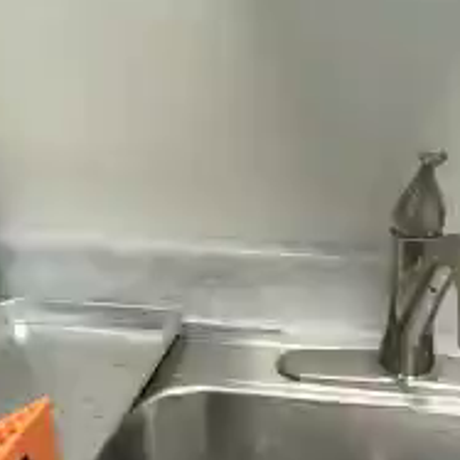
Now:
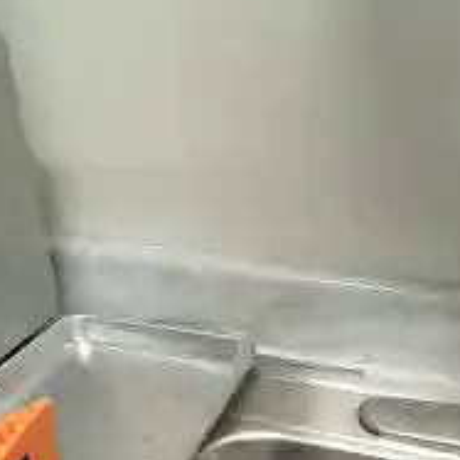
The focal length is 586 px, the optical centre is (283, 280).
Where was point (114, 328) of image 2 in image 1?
[48, 308]
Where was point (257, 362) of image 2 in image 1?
[184, 329]
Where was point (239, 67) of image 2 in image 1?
[152, 60]
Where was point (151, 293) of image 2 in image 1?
[81, 274]
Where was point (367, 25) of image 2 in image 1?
[263, 21]
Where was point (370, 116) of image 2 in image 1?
[271, 101]
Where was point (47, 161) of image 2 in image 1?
out of view
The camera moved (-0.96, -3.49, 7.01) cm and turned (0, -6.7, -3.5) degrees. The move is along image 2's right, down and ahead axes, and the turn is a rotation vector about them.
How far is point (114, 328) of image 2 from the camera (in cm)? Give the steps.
Match in image 1: (48, 308)
Lens distortion: small
Corrected for the turn = (48, 308) rotated by (0, 6.7, 3.5) degrees = (123, 295)
Parallax in y = 295 − 328 = -33 px
Pixels from centre = 295 − 280 = 15 px
Depth = (focal length × move down − pixels from centre × move ahead) / parallax = (586 × (-3.49) − 15 × 7.01) / (-33) = (-2045.14 − 105.15) / (-33) = -2150.29 / (-33) = 65.2 cm
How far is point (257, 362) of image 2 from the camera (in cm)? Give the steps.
Match in image 1: (184, 329)
Lens distortion: small
Corrected for the turn = (184, 329) rotated by (0, 6.7, 3.5) degrees = (251, 324)
Parallax in y = 324 − 362 = -38 px
Pixels from centre = 324 − 280 = 44 px
Depth = (focal length × move down − pixels from centre × move ahead) / parallax = (586 × (-3.49) − 44 × 7.01) / (-38) = (-2045.14 − 308.44) / (-38) = -2353.58 / (-38) = 61.9 cm
